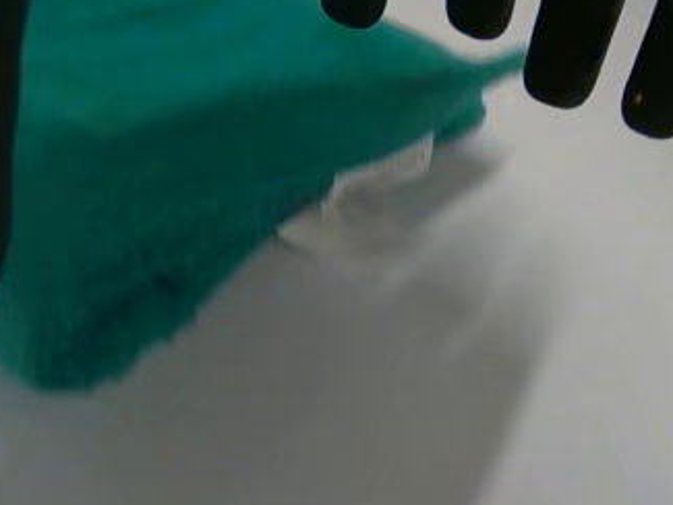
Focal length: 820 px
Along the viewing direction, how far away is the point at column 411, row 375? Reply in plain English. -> That's 0.192 meters.
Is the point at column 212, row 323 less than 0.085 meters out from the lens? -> no
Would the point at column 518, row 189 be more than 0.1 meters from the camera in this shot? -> yes
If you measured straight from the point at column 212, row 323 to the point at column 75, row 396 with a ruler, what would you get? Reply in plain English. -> Estimated: 0.035 meters.
